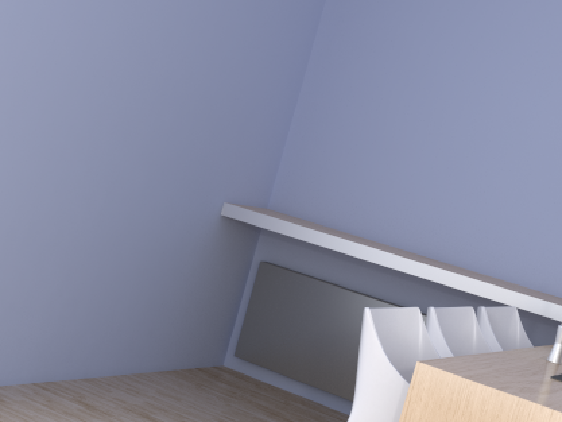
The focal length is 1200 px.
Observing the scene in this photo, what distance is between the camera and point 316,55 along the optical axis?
19.8 ft

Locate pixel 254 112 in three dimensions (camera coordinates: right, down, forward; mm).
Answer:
(-131, -464, 5707)

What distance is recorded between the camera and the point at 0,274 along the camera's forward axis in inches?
170

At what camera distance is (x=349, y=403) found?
19.2ft

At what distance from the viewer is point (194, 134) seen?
528 centimetres

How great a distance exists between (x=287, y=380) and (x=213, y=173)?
46.2 inches

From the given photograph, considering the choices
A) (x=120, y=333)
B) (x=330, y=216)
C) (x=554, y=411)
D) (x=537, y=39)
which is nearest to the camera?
(x=554, y=411)

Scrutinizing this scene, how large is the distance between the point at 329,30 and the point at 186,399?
2.01 m

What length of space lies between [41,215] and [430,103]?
214 centimetres

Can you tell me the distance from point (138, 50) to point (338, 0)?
1580mm

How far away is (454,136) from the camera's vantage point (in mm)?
5716

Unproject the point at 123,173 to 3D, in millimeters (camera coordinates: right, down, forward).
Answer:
(-644, -155, 4869)

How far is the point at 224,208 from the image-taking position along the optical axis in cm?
569

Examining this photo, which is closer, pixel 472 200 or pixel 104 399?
pixel 104 399

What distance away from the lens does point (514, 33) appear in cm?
563

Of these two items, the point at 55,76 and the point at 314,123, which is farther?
the point at 314,123

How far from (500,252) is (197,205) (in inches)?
54.6

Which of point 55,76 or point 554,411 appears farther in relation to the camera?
point 55,76

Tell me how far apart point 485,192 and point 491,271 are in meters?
0.36

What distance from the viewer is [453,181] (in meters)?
5.70

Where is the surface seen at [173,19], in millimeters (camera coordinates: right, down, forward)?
(-441, -780, 4896)

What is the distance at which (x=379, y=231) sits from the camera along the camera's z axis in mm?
5840

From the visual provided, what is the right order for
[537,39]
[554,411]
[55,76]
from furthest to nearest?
[537,39], [55,76], [554,411]
